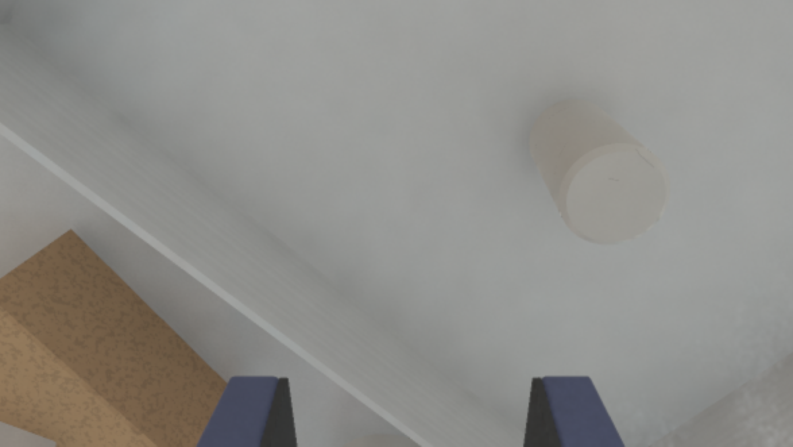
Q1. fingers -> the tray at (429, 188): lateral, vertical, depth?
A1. The arm brings its fingertips to the tray by translating the gripper 6 millimeters to the right, 11 millimeters up and 74 millimeters forward.

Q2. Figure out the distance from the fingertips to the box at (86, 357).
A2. From the fingertips, the distance to the box comes to 106 millimeters.

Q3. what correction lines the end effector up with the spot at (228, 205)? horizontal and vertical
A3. The in-plane displacement between the gripper axis and the spot at (228, 205) amounts to 54 millimeters to the left and 5 millimeters up.

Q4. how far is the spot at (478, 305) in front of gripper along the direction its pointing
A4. The axial distance from the jaws to the spot at (478, 305) is 70 millimeters.

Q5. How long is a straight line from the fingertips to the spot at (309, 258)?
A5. Distance from the claw tips to the spot at (309, 258) is estimated at 82 millimeters.

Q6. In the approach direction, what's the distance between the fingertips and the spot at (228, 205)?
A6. The axial distance from the jaws to the spot at (228, 205) is 73 millimeters.

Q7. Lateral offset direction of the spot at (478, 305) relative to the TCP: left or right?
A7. To line up with the spot at (478, 305), the gripper must shift right.

